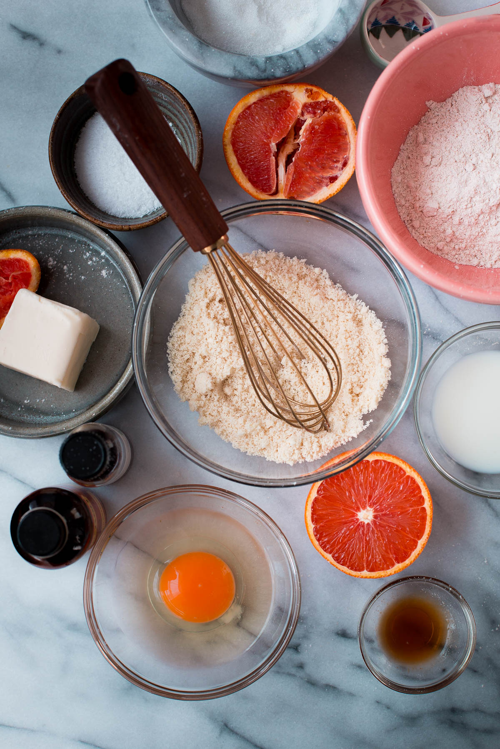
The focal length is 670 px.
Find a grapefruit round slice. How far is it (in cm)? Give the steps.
Position in the image: (290, 143)
Edge pixels: (224, 134), (353, 151)
Span in the image = sqrt((353 - 224)**2 + (151 - 134)**2) = 130 px
Actual span ~ 7.1 cm
Depth = focal length * actual span / span in the image = 670 * 7.1 / 130 = 36.6 cm
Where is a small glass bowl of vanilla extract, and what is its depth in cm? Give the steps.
Position in the image: (416, 635)
Edge pixels: (373, 674), (461, 596)
Span in the image = sqrt((461 - 373)**2 + (674 - 596)**2) = 118 px
Actual span ~ 7.1 cm
Depth = focal length * actual span / span in the image = 670 * 7.1 / 118 = 40.3 cm
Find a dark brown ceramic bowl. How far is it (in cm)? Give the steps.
Position in the image: (71, 136)
Edge pixels: (56, 182), (192, 108)
Span in the image = sqrt((192 - 56)**2 + (182 - 108)**2) = 155 px
Actual span ~ 8.5 cm
Depth = focal length * actual span / span in the image = 670 * 8.5 / 155 = 36.7 cm
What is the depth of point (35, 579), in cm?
40.8
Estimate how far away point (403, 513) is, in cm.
38.4
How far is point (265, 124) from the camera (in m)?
0.367
